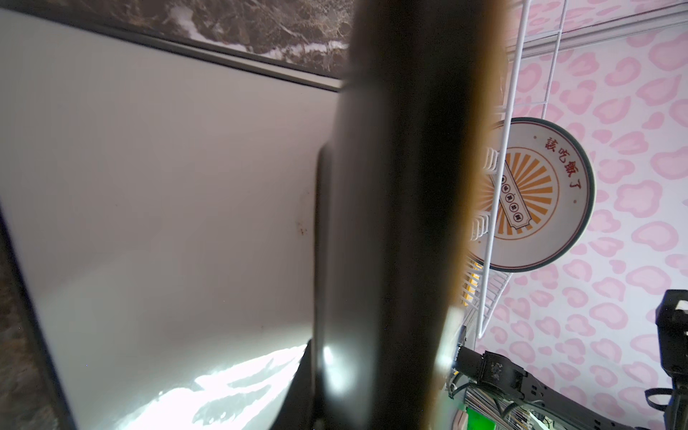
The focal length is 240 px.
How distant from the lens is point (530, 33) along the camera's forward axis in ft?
2.071

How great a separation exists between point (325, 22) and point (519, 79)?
0.812 meters

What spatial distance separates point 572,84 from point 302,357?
37.49 inches

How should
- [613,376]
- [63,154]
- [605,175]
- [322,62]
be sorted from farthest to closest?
[613,376]
[605,175]
[322,62]
[63,154]

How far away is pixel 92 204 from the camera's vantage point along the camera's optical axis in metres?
0.100

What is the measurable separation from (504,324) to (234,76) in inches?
42.55

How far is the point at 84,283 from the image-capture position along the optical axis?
0.101m

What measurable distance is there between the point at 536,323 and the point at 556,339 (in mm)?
60

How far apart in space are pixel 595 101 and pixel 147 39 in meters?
0.955

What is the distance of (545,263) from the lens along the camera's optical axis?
29.3 centimetres

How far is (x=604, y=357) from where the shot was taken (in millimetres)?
705

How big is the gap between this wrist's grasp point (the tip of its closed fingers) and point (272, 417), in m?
0.148

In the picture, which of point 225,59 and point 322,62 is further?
point 322,62

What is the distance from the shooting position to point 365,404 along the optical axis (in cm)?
6.1

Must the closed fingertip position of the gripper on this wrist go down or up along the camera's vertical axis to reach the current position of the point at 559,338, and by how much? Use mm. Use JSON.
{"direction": "down", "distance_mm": 318}

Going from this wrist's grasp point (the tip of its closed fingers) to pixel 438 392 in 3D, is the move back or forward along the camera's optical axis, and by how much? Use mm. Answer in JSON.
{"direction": "back", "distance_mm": 36}

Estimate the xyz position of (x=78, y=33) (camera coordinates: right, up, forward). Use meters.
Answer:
(-0.100, 0.066, 0.094)

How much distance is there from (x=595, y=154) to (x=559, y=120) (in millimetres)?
123

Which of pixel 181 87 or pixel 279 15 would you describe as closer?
pixel 181 87

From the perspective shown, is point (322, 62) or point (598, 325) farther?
point (598, 325)

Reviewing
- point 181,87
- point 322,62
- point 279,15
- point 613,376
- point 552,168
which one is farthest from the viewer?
point 613,376

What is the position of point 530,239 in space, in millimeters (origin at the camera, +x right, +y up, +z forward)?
(262, -32, 322)

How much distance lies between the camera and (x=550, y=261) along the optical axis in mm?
289

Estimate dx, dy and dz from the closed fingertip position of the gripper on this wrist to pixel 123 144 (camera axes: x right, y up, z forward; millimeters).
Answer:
(-91, 79, 10)

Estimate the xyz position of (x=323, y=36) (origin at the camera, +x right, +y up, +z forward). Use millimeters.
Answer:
(-9, 131, 190)

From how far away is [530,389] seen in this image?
546mm

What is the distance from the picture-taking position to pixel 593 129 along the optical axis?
0.645m
